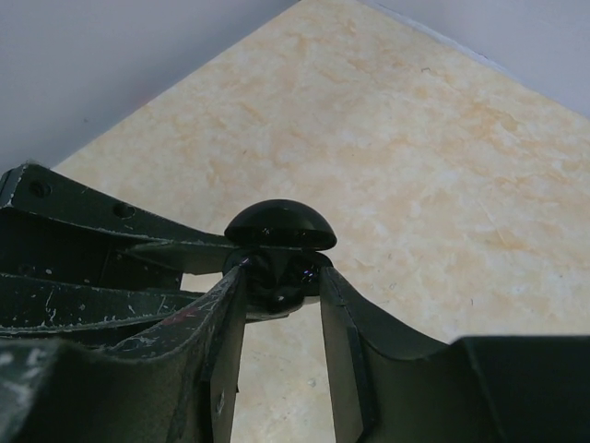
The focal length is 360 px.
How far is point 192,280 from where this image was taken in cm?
46.2

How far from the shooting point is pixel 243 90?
24.05 inches

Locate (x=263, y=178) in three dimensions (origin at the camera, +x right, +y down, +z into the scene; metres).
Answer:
(-0.046, -0.066, 0.524)

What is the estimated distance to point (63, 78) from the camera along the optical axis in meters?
0.560

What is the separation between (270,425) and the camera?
0.380 m

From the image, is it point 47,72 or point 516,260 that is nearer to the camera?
point 516,260

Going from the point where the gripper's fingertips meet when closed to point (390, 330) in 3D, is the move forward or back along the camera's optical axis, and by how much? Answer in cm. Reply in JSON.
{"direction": "back", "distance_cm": 6.6}

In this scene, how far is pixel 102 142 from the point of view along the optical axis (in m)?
0.589

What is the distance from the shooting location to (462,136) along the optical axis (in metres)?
0.525

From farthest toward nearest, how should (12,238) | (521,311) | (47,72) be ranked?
(47,72), (521,311), (12,238)

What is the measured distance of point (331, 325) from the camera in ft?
0.376

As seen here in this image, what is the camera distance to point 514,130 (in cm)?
52.0

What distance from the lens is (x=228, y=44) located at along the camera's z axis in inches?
28.67

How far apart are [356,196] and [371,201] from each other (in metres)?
0.023

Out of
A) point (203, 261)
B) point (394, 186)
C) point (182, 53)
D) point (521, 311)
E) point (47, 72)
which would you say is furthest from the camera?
point (182, 53)

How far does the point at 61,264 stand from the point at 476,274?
1.388 ft

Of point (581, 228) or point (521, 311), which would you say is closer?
point (521, 311)

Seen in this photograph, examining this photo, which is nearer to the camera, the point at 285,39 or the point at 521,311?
the point at 521,311

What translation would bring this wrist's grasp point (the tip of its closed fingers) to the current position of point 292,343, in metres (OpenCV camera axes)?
(0.001, 0.117, 0.267)

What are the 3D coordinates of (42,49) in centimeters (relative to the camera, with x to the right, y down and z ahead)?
(-36.6, -25.4, 51.9)

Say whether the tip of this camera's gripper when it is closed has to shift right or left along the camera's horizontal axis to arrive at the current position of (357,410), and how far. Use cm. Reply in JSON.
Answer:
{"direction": "right", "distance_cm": 1.7}

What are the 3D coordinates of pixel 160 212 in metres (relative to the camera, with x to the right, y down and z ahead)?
(-0.191, -0.017, 0.515)

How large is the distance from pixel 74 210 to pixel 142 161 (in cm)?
44.4

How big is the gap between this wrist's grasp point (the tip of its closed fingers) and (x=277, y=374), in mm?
293

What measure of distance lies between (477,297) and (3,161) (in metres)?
0.723

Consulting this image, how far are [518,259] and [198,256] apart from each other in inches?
16.20

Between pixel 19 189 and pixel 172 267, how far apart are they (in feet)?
0.265
